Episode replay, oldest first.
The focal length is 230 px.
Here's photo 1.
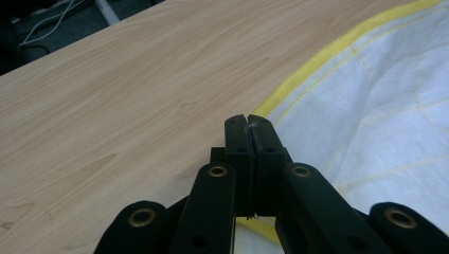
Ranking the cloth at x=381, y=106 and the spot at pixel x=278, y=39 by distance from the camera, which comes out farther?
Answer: spot at pixel x=278, y=39
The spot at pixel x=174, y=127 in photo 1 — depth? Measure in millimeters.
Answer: 208
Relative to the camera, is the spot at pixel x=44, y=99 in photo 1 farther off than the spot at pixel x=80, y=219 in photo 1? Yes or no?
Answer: yes
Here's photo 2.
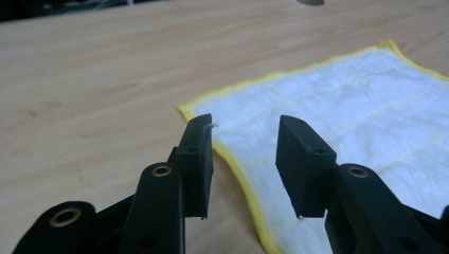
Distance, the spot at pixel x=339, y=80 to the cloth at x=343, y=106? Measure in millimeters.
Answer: 41
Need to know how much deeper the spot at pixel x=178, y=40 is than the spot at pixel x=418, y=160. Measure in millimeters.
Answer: 109
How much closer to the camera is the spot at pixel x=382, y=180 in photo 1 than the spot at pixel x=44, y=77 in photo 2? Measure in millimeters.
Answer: 77
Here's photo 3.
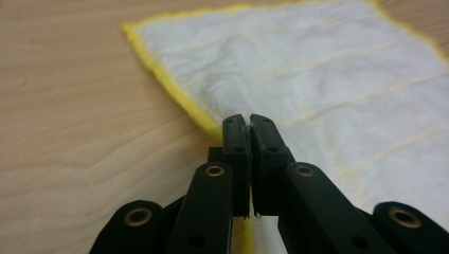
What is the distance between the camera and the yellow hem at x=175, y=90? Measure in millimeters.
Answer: 154
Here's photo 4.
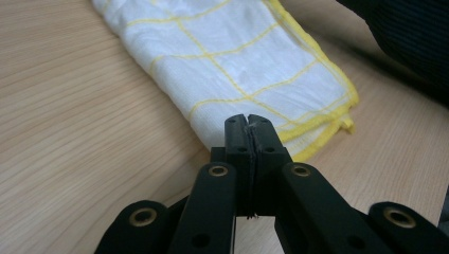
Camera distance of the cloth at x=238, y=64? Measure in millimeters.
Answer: 182
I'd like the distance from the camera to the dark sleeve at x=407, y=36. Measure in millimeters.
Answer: 190
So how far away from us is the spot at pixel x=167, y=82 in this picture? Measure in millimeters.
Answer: 149
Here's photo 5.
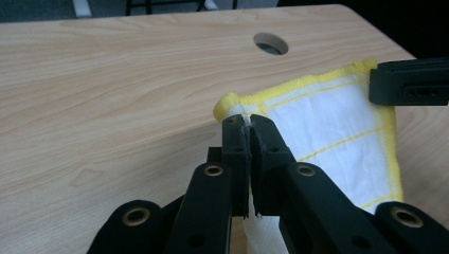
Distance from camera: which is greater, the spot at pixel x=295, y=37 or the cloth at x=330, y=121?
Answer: spot at pixel x=295, y=37
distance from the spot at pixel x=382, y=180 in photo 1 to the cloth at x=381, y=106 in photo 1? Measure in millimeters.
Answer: 68
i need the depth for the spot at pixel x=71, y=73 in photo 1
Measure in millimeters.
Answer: 266
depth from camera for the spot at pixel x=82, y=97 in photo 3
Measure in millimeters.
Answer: 142
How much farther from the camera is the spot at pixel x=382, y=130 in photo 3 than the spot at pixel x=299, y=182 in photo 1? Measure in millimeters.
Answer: 94
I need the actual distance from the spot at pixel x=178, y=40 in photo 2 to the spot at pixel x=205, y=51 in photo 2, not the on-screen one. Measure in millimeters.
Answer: 43
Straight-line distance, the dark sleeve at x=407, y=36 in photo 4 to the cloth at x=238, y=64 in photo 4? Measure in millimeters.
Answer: 144
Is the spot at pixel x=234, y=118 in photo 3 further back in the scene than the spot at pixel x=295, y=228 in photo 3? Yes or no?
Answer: yes
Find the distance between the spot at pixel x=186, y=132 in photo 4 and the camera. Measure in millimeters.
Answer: 143
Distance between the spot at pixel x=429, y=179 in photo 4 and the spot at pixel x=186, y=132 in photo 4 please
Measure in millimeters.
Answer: 172
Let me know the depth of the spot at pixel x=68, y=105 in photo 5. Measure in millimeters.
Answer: 188
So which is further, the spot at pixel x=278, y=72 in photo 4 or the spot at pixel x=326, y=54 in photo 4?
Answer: spot at pixel x=326, y=54 in photo 4
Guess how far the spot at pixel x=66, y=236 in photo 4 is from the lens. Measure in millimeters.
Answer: 101
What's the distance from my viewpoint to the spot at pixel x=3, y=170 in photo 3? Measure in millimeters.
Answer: 112
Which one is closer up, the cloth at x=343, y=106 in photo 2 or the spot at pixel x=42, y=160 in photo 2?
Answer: spot at pixel x=42, y=160 in photo 2
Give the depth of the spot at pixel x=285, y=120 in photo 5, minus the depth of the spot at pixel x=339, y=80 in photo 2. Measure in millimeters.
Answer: -116
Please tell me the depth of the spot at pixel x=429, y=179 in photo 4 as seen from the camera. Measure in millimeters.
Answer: 161
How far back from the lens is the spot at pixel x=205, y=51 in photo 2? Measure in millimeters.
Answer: 279
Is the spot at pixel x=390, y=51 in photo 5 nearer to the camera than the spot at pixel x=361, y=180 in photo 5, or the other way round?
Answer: spot at pixel x=361, y=180 in photo 5
